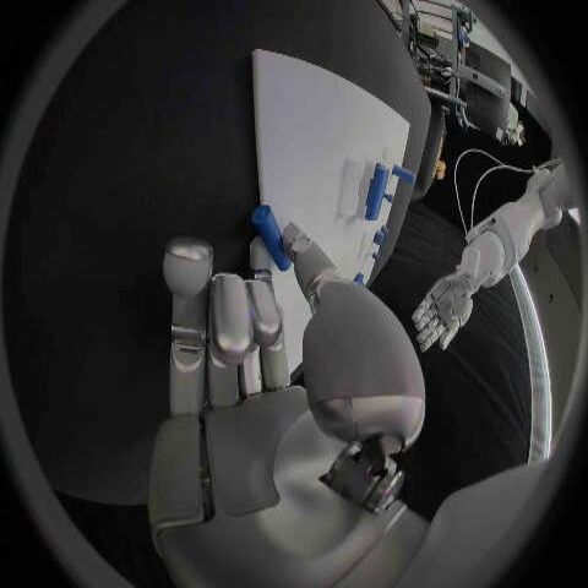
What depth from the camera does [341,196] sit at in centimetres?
17.8

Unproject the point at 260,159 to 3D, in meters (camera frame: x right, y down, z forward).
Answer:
(-0.019, -0.071, 0.095)

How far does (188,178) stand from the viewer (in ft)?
0.25

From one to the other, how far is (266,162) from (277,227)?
40mm

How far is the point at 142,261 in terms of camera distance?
7.6 cm

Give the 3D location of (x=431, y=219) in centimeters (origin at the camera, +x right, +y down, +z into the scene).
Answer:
(213.6, -88.0, 183.0)

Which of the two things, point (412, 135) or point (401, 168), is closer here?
point (401, 168)

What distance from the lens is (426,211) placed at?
1987 mm

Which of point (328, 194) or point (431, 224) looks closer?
point (328, 194)

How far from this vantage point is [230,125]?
0.08 metres

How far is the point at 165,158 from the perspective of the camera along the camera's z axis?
0.203 ft

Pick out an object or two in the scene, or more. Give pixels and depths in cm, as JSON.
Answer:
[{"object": "small blue peg", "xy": [270, 237], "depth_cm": 12.0}]

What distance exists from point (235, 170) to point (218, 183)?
0.01 metres

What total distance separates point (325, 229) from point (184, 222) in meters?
0.15

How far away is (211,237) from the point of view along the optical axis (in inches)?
4.10

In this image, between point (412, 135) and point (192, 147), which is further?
point (412, 135)

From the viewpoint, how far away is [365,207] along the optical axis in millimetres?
236

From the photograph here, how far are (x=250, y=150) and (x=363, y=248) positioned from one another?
28.6 cm
